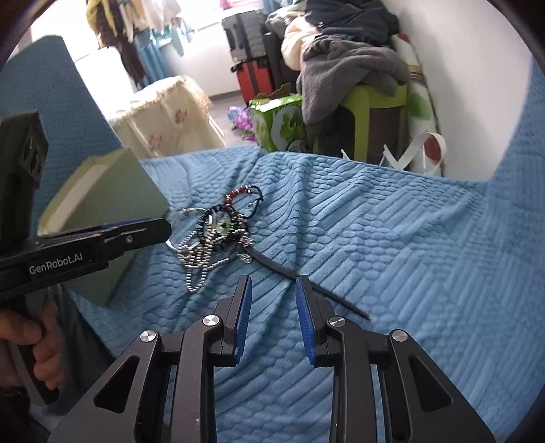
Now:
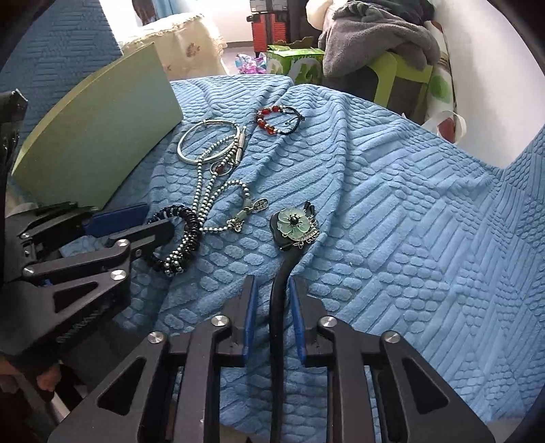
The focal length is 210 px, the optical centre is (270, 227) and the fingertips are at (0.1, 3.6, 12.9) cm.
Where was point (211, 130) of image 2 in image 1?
[191, 217]
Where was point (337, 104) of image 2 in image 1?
[296, 174]
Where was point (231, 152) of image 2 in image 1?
[206, 238]
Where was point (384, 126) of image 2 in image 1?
[346, 183]
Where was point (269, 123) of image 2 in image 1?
[236, 207]
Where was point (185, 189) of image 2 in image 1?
[174, 275]
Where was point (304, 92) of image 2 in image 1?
[269, 165]
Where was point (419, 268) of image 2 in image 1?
[374, 326]
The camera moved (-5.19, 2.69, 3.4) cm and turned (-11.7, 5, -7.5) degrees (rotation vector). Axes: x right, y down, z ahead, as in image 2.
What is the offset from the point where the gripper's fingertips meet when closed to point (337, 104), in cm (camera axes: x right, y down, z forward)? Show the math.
Same point in image 1: (296, 174)
Lens distortion: too large to triangulate
Depth: about 20.3 cm
Right of the camera: about 7.7 cm
Down from the camera: about -14.2 cm
From the fingertips = (right, down, depth) - fingertips = (7.7, -14.2, 20.3) - (0.1, 3.6, 12.9) = (7.6, -17.8, 7.4) cm
Would the fingertips close on that exact spot? no
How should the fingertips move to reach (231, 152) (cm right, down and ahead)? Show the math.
Same point in image 1: (206, 238)
Lens distortion: small
Corrected for the turn = (206, 238) rotated by (11.7, -5, 7.5) degrees = (186, 184)
Shift in x = 186 - 231 = -45 px
Pixels from centre = 186 - 270 = -84 px
Depth = (focal length * move right - pixels from centre * move ahead) / shift = (210 * (-5.19) - (-84) * 3.4) / (-45) = (-1089.9 - (-285.6)) / (-45) = -804.3 / (-45) = 17.9 cm
Right of the camera: about -3.6 cm
Down from the camera: about -6.8 cm
From the fingertips = (right, down, depth) - fingertips = (-3.6, -6.8, 17.9) - (0.1, 3.6, 12.9) = (-3.7, -10.4, 5.0) cm
Would the fingertips close on that exact spot? no
